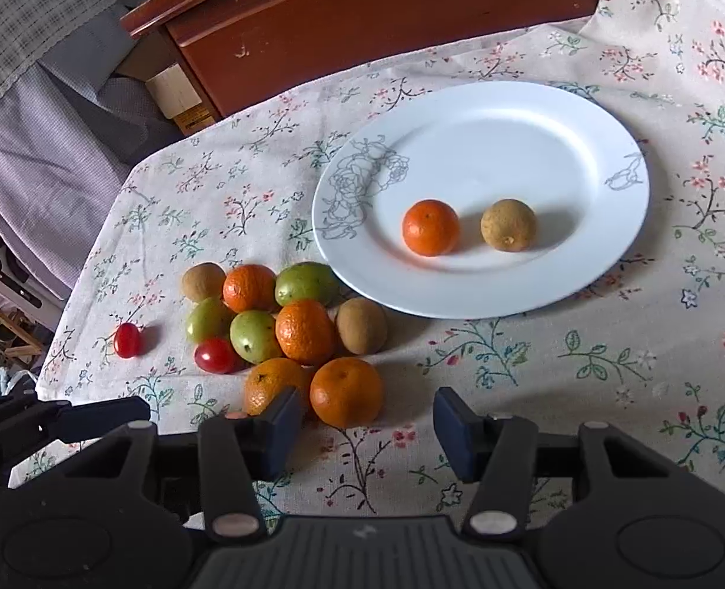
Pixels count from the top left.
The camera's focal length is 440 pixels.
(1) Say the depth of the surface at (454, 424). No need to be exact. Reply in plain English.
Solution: The surface at (454, 424) lies at roughly 11 centimetres from the camera.
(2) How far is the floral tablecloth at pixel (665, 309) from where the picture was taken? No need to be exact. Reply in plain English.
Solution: The camera sees the floral tablecloth at pixel (665, 309) at a depth of 17 centimetres.
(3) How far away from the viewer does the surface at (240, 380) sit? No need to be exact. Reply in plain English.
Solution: The surface at (240, 380) sits 23 centimetres from the camera.
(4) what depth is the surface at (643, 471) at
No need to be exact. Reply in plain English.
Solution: From the lens, the surface at (643, 471) is about 7 centimetres away.
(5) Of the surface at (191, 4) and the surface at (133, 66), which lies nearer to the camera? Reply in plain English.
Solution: Between the surface at (133, 66) and the surface at (191, 4), the nearer to the camera turns out to be the surface at (191, 4).
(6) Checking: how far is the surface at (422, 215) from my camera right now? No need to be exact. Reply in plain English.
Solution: Looking through the camera, the surface at (422, 215) is about 22 centimetres away.
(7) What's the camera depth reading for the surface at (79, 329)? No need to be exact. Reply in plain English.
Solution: Along the camera's viewing axis, the surface at (79, 329) is 32 centimetres out.
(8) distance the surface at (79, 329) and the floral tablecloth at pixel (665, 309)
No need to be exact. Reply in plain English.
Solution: From the surface at (79, 329) to the floral tablecloth at pixel (665, 309) it is 42 centimetres.
